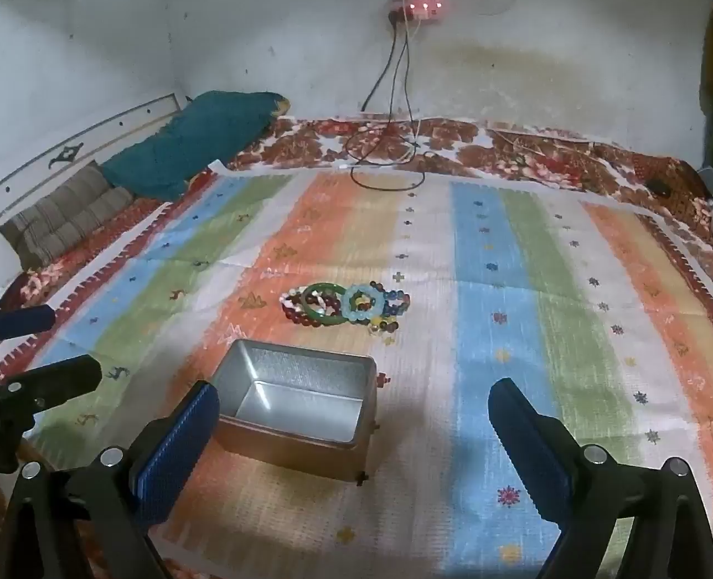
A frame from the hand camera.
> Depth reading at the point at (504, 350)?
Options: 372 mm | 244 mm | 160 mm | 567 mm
372 mm
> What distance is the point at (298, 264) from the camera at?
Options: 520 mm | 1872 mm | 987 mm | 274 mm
520 mm
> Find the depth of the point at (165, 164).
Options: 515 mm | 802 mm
802 mm
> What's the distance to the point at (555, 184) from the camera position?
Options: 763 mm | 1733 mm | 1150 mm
763 mm
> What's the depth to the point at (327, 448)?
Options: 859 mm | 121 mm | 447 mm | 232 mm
232 mm
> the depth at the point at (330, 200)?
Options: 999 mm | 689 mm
689 mm
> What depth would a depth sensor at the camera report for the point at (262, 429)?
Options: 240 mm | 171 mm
240 mm
